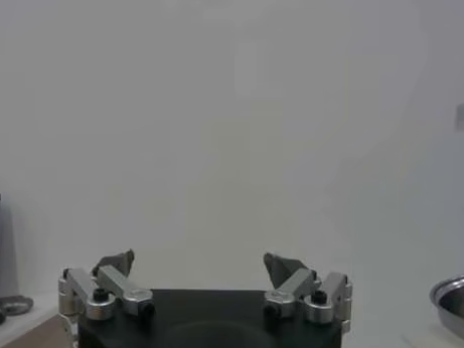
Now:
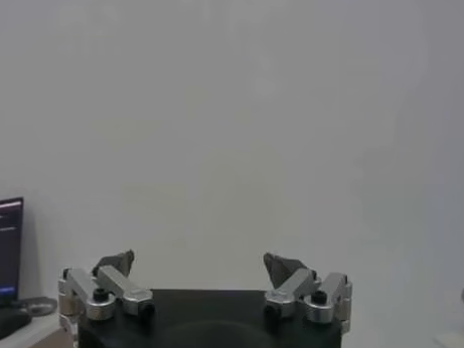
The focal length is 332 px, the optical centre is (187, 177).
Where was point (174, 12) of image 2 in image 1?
[158, 9]
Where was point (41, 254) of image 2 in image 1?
[18, 252]
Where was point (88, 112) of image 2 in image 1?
[68, 107]
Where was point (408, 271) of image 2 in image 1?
[382, 271]
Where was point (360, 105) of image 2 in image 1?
[340, 107]
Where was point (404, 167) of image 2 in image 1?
[380, 169]
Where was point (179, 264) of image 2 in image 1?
[159, 262]
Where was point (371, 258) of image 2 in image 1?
[348, 259]
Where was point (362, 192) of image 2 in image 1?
[340, 193]
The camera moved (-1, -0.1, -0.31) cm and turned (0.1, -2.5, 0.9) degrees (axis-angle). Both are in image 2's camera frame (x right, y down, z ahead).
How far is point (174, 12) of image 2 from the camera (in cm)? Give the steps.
Match in image 1: (158, 9)
Lens distortion: small
With the camera's turn undone = (158, 9) rotated by (-0.1, 2.5, -0.9) degrees = (170, 11)
Shift in x = 170 - 174 = -4 px, too small to triangulate
Estimated depth: about 75.8 cm
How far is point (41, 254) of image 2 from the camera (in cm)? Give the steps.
Match in image 1: (18, 252)
Lens distortion: small
With the camera's turn undone = (18, 252) rotated by (-0.1, 2.5, -0.9) degrees = (37, 254)
Shift in x = 37 - 41 = -4 px, too small to triangulate
Estimated depth: about 79.9 cm
